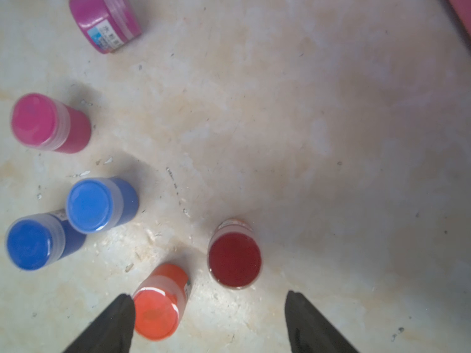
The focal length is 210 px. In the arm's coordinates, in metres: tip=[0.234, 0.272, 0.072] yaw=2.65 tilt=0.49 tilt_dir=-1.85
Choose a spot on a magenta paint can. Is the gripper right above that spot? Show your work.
Magenta paint can: pixel (100, 7)
Spot straight below the gripper: (216, 273)
Offset right in the image ≈ -0.073 m
Offset up in the image ≈ 0.149 m
Image right, in the arm's axes = (cos(yaw), sin(yaw)) = (cos(2.65), sin(2.65)) = (-0.882, 0.472)
Image up, in the arm's axes = (-sin(yaw), cos(yaw)) = (-0.472, -0.882)
Move = offset right · image right + offset up · image up = -0.073 · (-0.882, 0.472) + 0.149 · (-0.472, -0.882) = (-0.006, -0.166) m
Target = tip + move = (0.234, 0.272) + (-0.006, -0.166) = (0.228, 0.106) m
Length of the move = √((-0.006)² + (-0.166)²) = 0.166 m
Lined up (within 0.02 m)? 0.166 ≥ 0.02, so no
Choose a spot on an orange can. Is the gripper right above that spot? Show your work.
Orange can: pixel (161, 294)
Spot straight below the gripper: (216, 273)
Offset right in the image ≈ -0.032 m
Offset up in the image ≈ -0.014 m
Image right, in the arm's axes = (cos(yaw), sin(yaw)) = (cos(2.65), sin(2.65)) = (-0.882, 0.472)
Image up, in the arm's axes = (-sin(yaw), cos(yaw)) = (-0.472, -0.882)
Move = offset right · image right + offset up · image up = -0.032 · (-0.882, 0.472) + (-0.014) · (-0.472, -0.882) = (0.035, -0.003) m
Target = tip + move = (0.234, 0.272) + (0.035, -0.003) = (0.269, 0.269) m
Length of the move = √(0.035² + (-0.003)²) = 0.035 m
Lined up (within 0.02 m)? 0.035 ≥ 0.02, so no
